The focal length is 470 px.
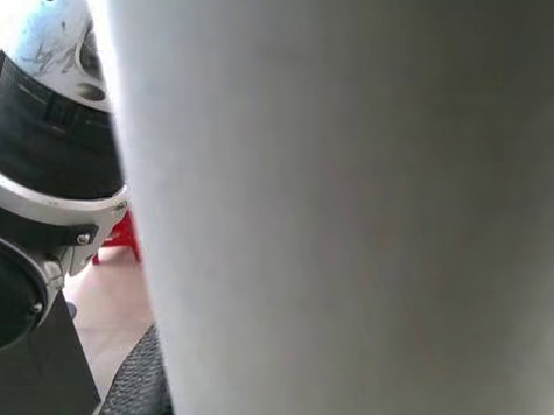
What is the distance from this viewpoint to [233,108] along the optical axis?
4.4 cm

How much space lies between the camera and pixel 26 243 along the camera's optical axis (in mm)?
186

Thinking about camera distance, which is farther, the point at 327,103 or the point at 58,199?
the point at 58,199

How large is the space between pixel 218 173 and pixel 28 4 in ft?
0.47

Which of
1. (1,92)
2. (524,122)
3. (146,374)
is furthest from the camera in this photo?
(1,92)

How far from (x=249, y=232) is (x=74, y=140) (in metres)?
0.15

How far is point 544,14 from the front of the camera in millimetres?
38

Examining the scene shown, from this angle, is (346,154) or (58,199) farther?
(58,199)

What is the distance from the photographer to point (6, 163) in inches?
6.92

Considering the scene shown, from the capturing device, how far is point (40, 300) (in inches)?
7.49

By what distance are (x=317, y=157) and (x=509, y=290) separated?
0.02 m

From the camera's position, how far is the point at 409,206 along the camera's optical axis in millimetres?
44

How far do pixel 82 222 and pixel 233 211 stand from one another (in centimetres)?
16.3

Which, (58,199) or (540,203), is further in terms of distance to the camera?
(58,199)

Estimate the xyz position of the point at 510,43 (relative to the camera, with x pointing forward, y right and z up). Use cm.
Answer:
(3.9, 1.9, 1.4)

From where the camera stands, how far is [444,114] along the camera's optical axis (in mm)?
41

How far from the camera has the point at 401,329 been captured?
49 millimetres

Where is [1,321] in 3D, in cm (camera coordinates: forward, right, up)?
(18.8, -11.1, -4.6)

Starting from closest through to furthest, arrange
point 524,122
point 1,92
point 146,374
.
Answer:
1. point 524,122
2. point 146,374
3. point 1,92

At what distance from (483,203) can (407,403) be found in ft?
0.08

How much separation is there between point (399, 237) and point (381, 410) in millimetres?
22

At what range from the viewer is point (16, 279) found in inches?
7.21

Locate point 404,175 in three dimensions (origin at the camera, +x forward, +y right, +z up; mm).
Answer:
(43, 12, 3)
